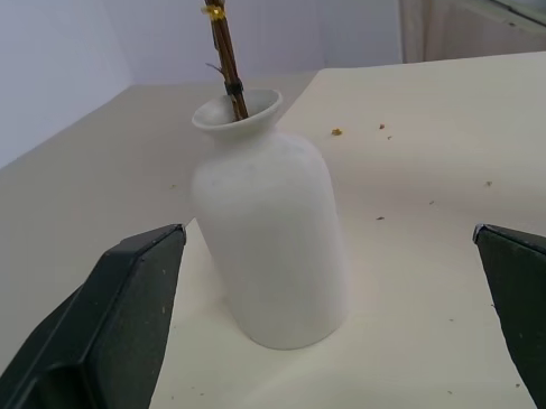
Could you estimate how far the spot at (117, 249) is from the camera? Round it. around 3 inches
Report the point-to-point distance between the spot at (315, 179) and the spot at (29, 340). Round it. around 7 inches
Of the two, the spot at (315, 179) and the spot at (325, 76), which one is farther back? the spot at (325, 76)
